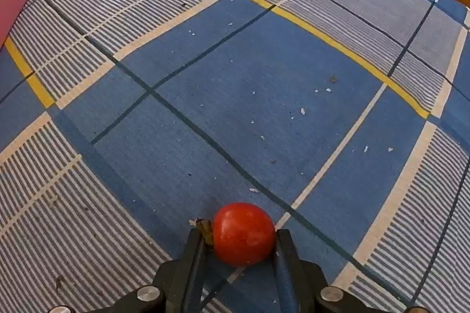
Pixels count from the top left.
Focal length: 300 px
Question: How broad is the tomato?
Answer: About 25mm.

